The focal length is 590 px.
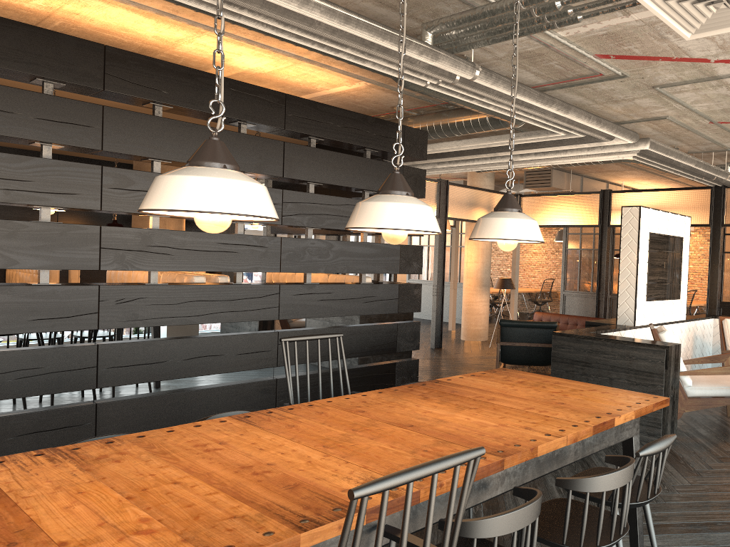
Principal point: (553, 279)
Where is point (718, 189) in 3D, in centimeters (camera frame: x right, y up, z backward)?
(248, 135, -892)

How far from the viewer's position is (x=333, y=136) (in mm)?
5148

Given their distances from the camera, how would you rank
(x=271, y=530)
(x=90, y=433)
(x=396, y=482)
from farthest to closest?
(x=90, y=433) > (x=271, y=530) > (x=396, y=482)

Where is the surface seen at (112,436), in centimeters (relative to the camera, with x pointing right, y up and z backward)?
(-168, -60, -227)

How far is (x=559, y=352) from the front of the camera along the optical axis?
5.47 metres

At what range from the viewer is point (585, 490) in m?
2.06

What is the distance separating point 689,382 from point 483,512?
2583 mm

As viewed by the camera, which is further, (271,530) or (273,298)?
(273,298)

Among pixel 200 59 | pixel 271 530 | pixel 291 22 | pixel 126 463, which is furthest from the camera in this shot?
pixel 200 59

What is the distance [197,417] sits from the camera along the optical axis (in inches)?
172

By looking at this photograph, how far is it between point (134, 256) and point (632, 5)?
3.60 m

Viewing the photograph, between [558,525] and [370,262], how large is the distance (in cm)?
385

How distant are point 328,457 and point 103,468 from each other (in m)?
0.64

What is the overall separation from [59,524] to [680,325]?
6.48m

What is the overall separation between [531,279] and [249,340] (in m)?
12.6

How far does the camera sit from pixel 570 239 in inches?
464

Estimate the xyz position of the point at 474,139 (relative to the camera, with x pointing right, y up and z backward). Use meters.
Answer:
(-0.86, 1.53, -6.45)

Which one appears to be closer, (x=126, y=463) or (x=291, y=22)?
(x=126, y=463)

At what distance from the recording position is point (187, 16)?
420cm

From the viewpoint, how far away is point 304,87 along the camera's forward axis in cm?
588

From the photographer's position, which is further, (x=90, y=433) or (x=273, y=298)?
(x=273, y=298)

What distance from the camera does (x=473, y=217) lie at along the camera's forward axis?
404 inches

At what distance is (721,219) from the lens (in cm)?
885
